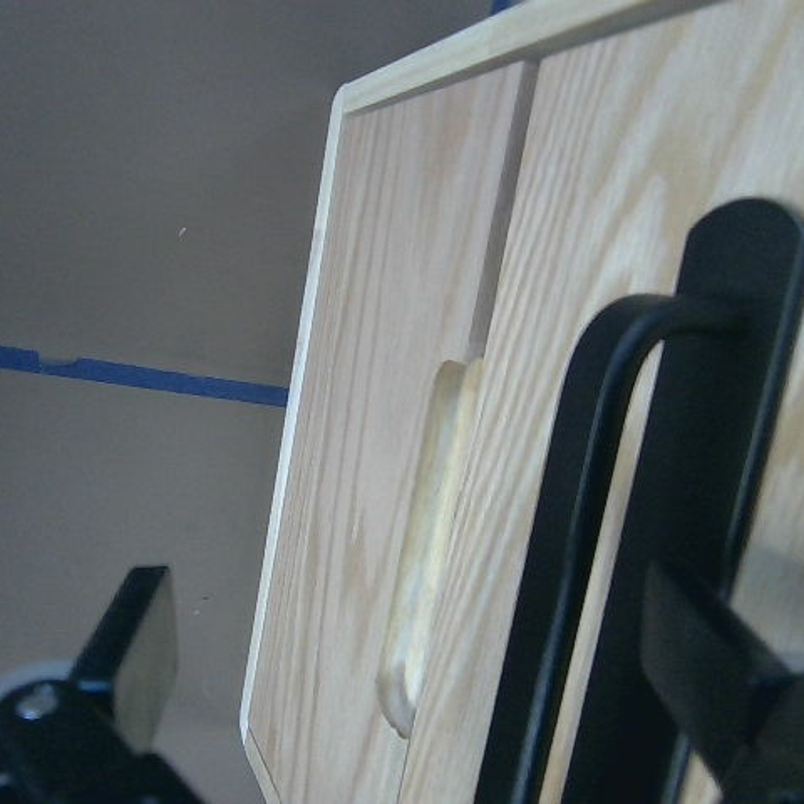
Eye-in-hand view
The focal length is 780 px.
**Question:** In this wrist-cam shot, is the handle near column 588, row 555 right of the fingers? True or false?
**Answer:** True.

